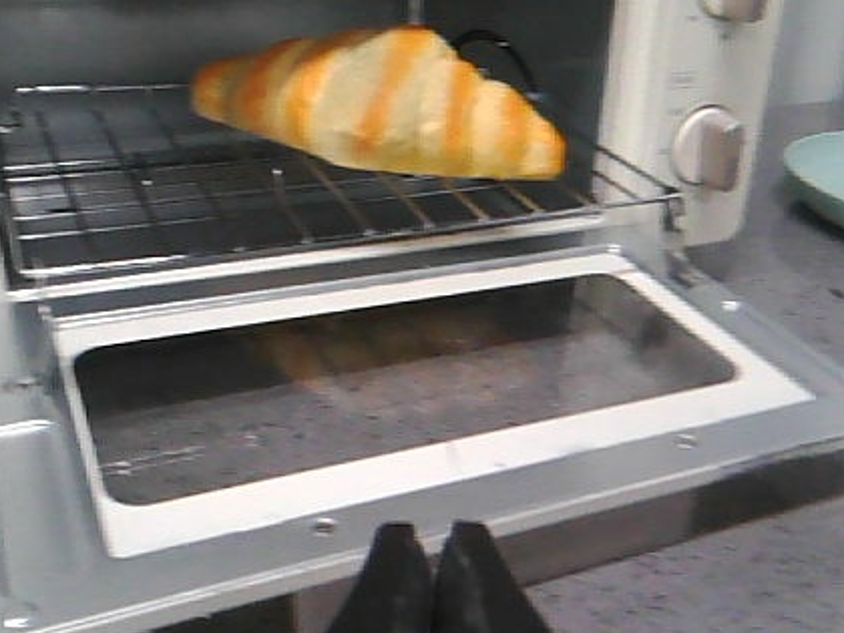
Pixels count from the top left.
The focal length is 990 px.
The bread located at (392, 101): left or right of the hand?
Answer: left
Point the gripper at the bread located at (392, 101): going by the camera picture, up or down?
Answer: up
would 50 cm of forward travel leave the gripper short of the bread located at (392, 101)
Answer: nope
